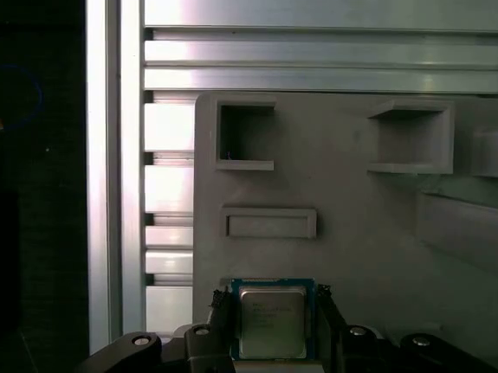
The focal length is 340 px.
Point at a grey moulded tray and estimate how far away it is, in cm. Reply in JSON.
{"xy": [415, 128], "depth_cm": 20.6}
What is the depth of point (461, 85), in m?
0.221
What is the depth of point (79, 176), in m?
1.056
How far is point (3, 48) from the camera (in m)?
1.039
